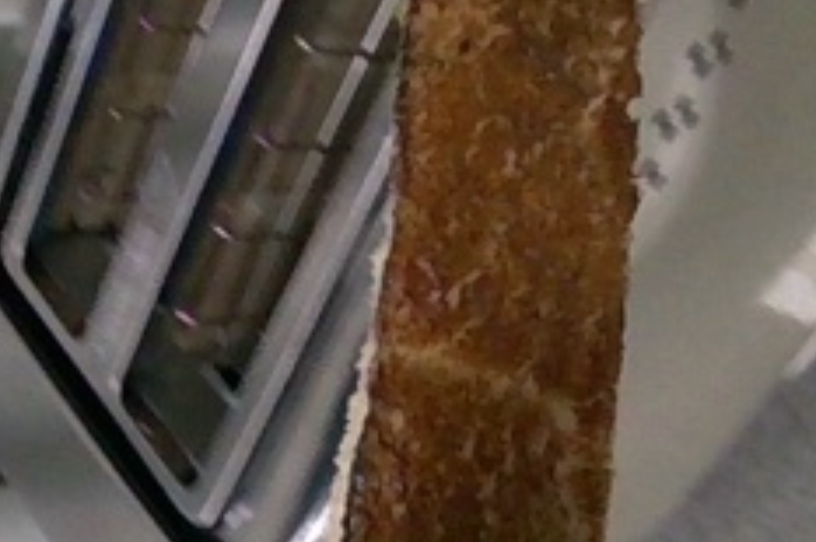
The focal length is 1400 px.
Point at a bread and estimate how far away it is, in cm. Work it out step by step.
Location: (488, 368)
Endpoints: (347, 467), (608, 490)
Size in pixels = √((608 − 347)² + (490 − 467)²) = 262 px
Physical size ≈ 1.6 cm
Depth = focal length × physical size / size in pixels = 1400 × 1.6 / 262 = 8.5 cm
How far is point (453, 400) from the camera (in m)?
0.082
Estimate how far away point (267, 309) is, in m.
0.290
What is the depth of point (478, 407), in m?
0.082
